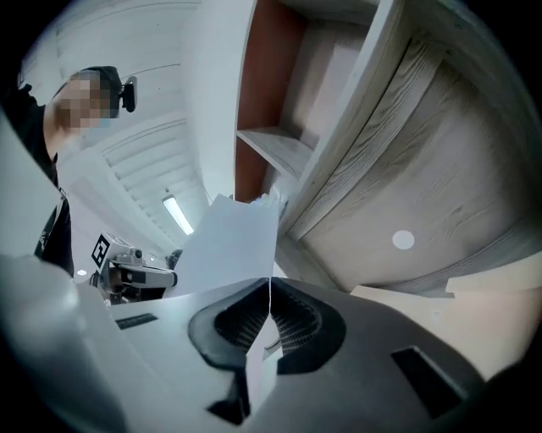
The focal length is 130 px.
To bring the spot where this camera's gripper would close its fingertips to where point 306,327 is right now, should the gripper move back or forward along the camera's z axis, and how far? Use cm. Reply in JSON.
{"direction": "back", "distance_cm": 4.2}

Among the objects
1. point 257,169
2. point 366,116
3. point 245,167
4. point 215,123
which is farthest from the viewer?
point 215,123

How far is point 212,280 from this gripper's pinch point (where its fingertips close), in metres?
0.098

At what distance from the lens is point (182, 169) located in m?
1.772

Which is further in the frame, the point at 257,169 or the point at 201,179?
the point at 201,179

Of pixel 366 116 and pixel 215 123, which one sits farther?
pixel 215 123

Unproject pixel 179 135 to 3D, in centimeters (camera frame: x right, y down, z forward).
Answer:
(-124.2, -110.7, 137.0)

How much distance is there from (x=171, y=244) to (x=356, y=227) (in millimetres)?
3706

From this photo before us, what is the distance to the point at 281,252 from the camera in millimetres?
454

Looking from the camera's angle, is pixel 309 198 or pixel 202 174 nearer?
pixel 309 198

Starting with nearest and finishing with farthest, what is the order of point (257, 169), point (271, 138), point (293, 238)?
point (271, 138), point (257, 169), point (293, 238)

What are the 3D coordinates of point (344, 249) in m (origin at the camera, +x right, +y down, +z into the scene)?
(0.221, 0.102, 0.343)

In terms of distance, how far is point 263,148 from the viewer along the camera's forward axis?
24.0 cm

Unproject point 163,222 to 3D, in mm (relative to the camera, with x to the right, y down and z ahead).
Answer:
(-2232, 146, 2203)

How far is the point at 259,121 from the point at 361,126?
0.769 feet

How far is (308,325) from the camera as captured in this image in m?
0.063

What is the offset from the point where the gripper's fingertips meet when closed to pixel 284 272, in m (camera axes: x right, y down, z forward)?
(0.058, 0.145, 0.313)

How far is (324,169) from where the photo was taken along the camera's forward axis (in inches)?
8.15

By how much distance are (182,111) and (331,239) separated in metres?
2.015

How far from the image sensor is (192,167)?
1.874 meters

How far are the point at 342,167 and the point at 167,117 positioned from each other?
1961 mm

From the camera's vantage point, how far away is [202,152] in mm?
1105

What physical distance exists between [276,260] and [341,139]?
0.398 meters

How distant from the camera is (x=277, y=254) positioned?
17.62 inches

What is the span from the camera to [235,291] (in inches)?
3.23

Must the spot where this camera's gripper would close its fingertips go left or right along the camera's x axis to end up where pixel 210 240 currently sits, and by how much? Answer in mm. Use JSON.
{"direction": "left", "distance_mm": 86}

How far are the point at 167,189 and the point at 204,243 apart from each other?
2367 mm
